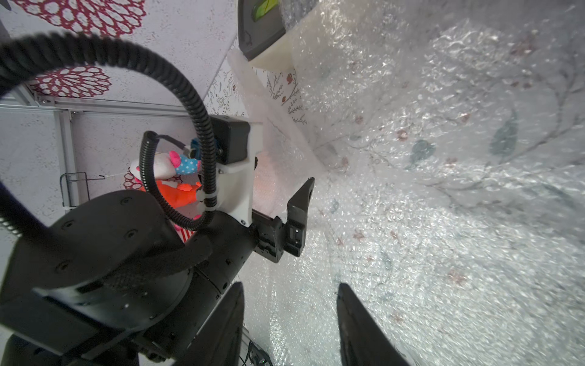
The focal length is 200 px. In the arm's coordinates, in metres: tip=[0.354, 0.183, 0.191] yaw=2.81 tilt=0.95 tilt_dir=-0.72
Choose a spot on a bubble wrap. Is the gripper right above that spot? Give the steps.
Bubble wrap: pixel (443, 89)
Where the gripper would land: (433, 216)
Offset right in the image ~ -0.002 m
Offset up in the image ~ 0.113 m
Image right, in the arm's axes = (cos(yaw), sin(yaw)) = (cos(2.81), sin(2.81)) = (-0.946, 0.326)
Image up, in the arm's axes = (-sin(yaw), cos(yaw)) = (-0.326, -0.946)
Move = offset right * image right + offset up * image up = -0.002 * (-0.946, 0.326) + 0.113 * (-0.326, -0.946) = (-0.035, -0.108) m
New position = tip + move = (0.354, 0.183) + (-0.035, -0.108) = (0.319, 0.075) m
Length of the move = sqrt((-0.035)**2 + (-0.108)**2) = 0.114 m
Lined up (within 0.02 m)? 0.114 >= 0.02, so no
